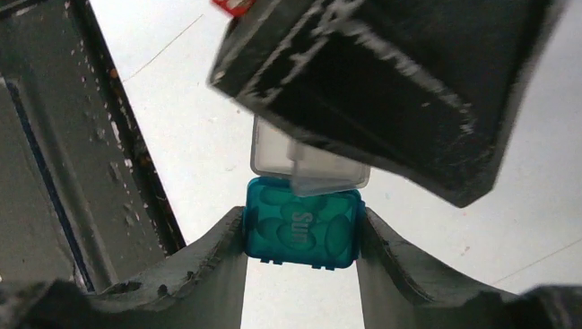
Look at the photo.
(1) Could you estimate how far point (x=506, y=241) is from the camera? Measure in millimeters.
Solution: 269
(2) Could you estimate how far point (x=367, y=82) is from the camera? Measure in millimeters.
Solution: 76
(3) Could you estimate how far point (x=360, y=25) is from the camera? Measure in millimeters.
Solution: 65
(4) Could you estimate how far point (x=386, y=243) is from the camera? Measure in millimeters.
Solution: 102
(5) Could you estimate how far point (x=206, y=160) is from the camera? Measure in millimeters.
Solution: 280
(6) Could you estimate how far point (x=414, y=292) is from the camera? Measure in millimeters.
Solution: 69
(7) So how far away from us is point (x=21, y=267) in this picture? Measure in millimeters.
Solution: 276
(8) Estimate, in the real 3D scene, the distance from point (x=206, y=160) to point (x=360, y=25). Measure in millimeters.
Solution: 227
